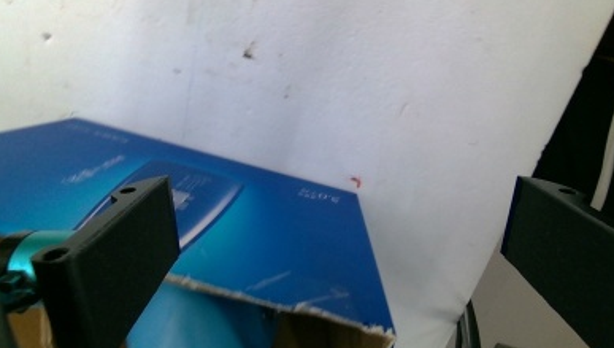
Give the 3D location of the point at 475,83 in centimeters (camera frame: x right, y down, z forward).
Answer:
(13.3, -7.1, 27.1)

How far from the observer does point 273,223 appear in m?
0.21

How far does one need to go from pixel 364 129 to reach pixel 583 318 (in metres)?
0.22

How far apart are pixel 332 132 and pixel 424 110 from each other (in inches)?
3.00

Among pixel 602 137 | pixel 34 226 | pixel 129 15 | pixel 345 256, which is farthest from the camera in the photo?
pixel 602 137

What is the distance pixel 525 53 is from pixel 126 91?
31.6cm

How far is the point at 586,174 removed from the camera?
0.967 ft

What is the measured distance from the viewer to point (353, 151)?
289 millimetres

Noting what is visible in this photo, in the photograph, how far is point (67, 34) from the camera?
26.5 centimetres

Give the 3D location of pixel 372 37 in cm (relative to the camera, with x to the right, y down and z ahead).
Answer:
(4.9, -10.4, 26.2)

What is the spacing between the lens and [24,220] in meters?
0.14

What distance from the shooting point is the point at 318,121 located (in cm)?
28.2

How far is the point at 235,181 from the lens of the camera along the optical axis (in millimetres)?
248

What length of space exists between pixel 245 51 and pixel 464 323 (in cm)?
32.0

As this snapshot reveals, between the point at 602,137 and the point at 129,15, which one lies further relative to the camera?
the point at 602,137

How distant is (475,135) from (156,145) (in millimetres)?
259

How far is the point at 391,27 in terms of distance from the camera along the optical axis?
0.26 metres

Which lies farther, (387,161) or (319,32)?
(387,161)

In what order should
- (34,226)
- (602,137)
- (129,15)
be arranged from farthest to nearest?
(602,137) > (129,15) > (34,226)

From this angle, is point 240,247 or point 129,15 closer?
point 240,247

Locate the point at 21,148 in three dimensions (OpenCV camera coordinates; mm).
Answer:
(-170, -15, 204)

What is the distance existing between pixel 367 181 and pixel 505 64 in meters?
0.14

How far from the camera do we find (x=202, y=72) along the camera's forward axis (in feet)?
0.89
